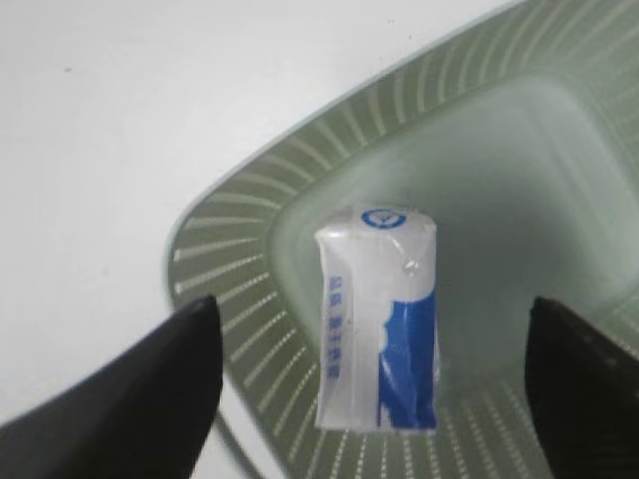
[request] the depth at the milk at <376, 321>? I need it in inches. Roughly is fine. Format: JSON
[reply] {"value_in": 7}
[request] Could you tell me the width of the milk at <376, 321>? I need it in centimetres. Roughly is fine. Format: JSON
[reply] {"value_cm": 4}
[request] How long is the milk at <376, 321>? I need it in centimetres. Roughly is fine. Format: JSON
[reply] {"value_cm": 7}
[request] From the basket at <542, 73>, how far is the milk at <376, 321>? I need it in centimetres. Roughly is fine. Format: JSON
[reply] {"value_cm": 16}
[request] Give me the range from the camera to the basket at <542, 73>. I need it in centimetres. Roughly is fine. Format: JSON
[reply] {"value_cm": 27}
